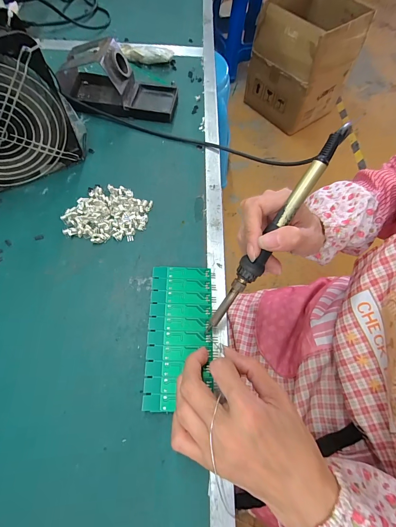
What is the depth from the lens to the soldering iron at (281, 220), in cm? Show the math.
Edges: (351, 127), (207, 327)
Actual size parallel to the image plane ≈ 21.5 cm
Apparent size = sqrt((351 - 207)^2 + (327 - 127)^2) = 246 px
Focal length ≈ 280 px
Distance from the camera = focal length * actual size / apparent size = 280 * 21.5 / 246 = 24.5 cm
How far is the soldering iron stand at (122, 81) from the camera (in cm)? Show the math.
Edges: (66, 57), (177, 105)
Actual size parallel to the image plane ≈ 17.6 cm
Apparent size = sqrt((177 - 66)^2 + (105 - 57)^2) = 121 px
Distance from the camera = focal length * actual size / apparent size = 280 * 17.6 / 121 = 40.7 cm
